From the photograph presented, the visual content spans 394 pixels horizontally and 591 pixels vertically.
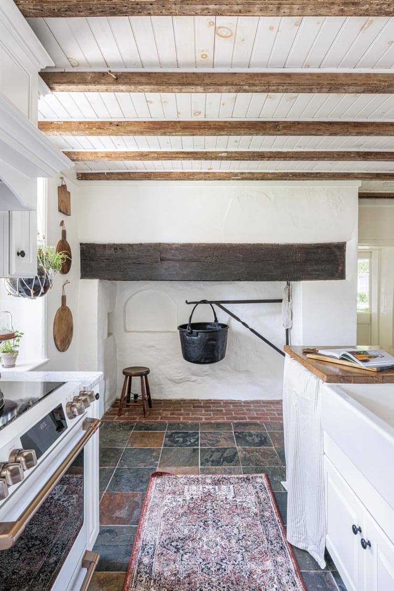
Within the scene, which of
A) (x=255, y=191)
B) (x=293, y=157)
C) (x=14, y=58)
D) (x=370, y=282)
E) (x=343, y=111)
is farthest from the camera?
(x=370, y=282)

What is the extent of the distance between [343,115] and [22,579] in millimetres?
2683

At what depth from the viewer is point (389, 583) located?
1.00 m

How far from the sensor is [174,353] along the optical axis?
399 cm

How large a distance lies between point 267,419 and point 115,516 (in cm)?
188

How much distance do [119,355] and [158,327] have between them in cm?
60

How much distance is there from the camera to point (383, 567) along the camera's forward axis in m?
1.03

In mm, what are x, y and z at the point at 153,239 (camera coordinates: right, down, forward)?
(-420, -545, 3148)

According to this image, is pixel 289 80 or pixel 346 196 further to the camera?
pixel 346 196

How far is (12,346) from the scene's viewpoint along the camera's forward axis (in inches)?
85.9

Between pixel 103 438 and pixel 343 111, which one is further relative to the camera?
pixel 103 438

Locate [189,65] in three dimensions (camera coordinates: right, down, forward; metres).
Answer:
(-0.03, -1.12, 1.59)

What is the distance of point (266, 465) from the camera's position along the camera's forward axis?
2535mm

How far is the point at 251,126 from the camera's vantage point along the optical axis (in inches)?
84.4

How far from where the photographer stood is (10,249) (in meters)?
1.41

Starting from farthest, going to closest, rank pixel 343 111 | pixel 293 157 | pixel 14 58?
pixel 293 157 → pixel 343 111 → pixel 14 58

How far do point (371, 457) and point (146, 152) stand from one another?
2494 millimetres

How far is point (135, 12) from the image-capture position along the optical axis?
121 cm

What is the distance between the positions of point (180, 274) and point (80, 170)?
133 centimetres

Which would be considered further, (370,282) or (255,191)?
(370,282)

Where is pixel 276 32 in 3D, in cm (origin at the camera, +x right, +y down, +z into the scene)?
(33, -110, 137)

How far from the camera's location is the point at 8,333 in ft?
5.35

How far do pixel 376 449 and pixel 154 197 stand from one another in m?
2.75
